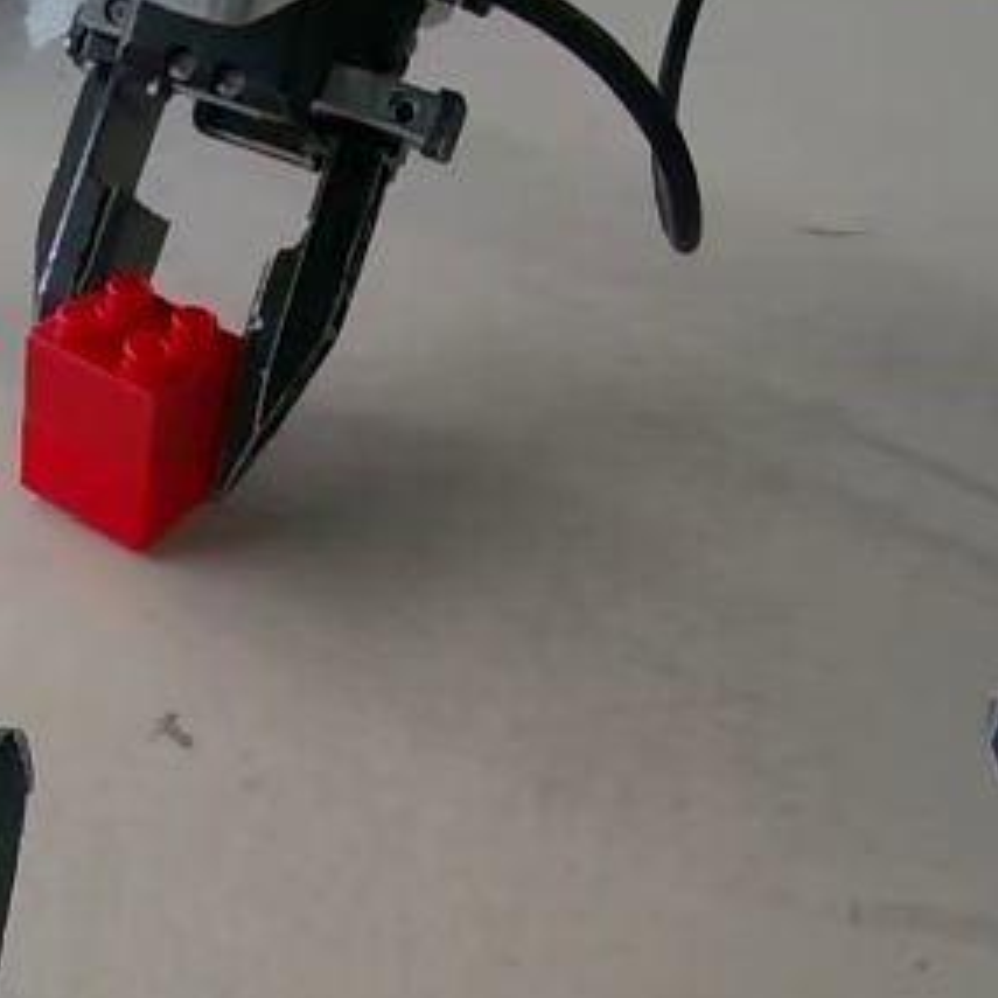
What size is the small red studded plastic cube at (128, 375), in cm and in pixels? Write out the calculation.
Actual size: about 4.8 cm
Opposite edges: (98, 527), (147, 283)
Size in the image = sqrt((147 - 98)^2 + (527 - 283)^2) = 249 px
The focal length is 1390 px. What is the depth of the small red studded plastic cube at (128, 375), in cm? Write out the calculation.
Distance = focal length * actual size / size in the image = 1390 * 4.8 / 249 = 26.8 cm
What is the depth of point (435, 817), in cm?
23.6
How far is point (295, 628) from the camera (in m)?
0.264
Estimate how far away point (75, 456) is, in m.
0.268
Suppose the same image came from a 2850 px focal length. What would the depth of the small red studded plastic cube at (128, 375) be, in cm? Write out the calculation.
Distance = focal length * actual size / size in the image = 2850 * 4.8 / 249 = 54.9 cm
